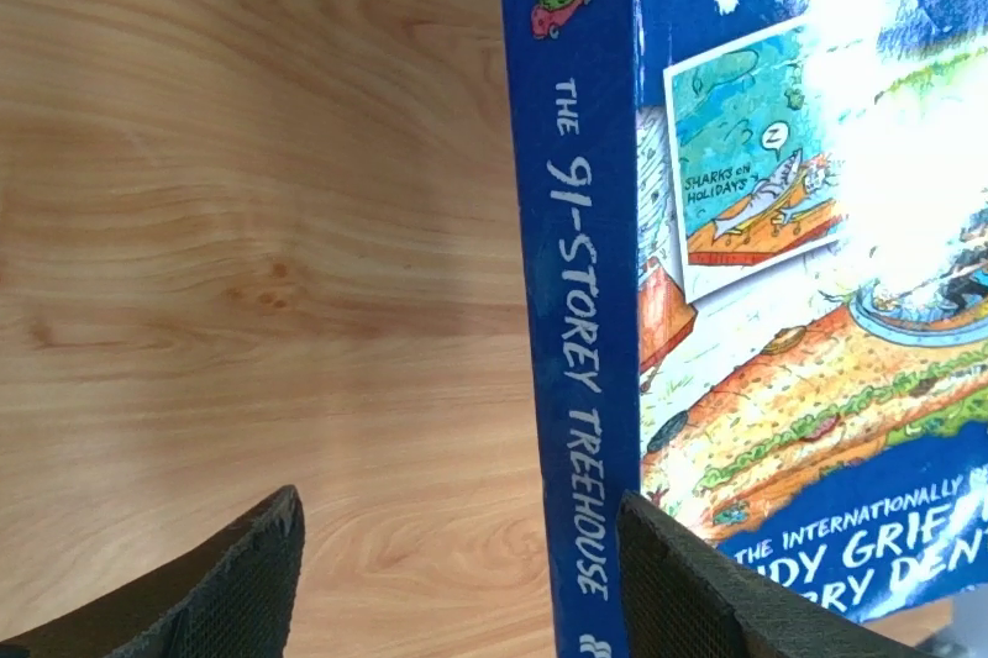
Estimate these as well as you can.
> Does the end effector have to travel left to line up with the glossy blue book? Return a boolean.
False
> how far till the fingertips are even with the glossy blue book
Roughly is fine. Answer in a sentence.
The glossy blue book lies ahead of the gripper tips, along the gripper axis, by 45 mm.
